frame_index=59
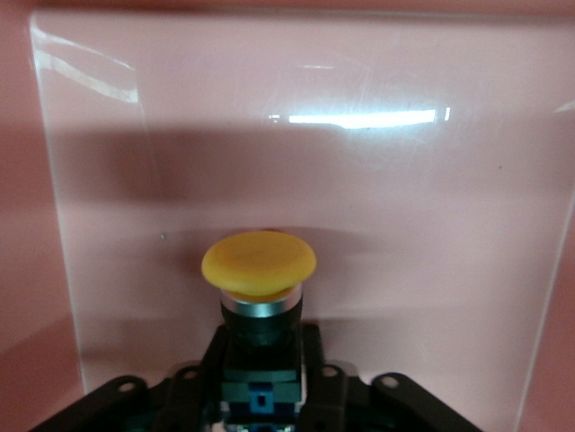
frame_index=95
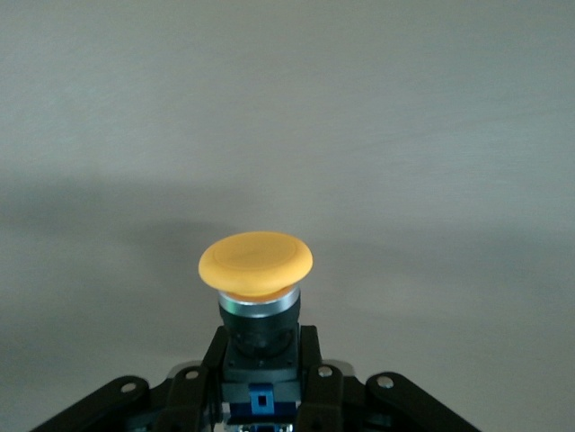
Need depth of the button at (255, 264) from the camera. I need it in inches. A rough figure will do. 5
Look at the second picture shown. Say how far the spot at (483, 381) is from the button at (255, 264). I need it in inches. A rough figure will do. 8
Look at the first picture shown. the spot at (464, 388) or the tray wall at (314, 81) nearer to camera tray wall at (314, 81)
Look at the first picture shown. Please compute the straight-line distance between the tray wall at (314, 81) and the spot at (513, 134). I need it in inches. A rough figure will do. 3
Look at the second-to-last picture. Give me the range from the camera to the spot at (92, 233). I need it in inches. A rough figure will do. 6
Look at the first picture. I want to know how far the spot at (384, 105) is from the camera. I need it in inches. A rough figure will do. 5
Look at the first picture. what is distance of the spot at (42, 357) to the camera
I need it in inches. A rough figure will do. 6
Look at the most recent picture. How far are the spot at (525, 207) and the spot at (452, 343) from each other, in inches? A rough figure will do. 4
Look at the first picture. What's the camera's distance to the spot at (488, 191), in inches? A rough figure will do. 6
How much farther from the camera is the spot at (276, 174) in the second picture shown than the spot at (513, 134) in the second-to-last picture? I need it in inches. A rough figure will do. 3
